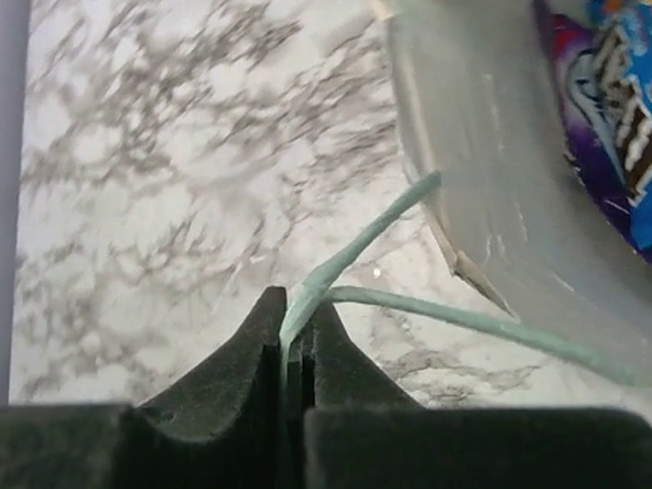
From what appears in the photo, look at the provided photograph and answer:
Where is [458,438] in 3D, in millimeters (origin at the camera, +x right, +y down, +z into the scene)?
(7, 11, 34)

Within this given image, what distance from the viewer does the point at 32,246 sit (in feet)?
2.66

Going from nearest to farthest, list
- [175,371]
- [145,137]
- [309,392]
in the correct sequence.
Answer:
1. [309,392]
2. [175,371]
3. [145,137]

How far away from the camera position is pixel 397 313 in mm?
433

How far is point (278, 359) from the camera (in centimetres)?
9.7

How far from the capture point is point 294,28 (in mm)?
527

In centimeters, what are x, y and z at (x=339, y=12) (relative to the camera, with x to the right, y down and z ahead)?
(1.1, -19.4, 49.4)

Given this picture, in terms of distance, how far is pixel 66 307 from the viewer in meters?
0.74

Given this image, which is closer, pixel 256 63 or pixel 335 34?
pixel 335 34

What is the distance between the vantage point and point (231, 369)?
9.2 cm

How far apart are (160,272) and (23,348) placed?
317 mm

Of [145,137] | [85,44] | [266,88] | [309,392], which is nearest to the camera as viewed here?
[309,392]

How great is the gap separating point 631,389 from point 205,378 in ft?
1.01

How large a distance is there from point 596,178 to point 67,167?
70.0 centimetres

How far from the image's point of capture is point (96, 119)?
735 mm

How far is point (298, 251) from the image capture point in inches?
19.69

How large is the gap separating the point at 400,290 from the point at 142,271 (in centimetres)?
32.4

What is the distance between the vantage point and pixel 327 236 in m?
0.48

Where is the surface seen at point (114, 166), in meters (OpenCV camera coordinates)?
(-0.248, -0.092, 0.696)

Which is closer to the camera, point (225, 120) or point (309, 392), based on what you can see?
point (309, 392)

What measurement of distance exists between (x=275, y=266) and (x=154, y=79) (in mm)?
292

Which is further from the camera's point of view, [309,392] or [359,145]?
[359,145]
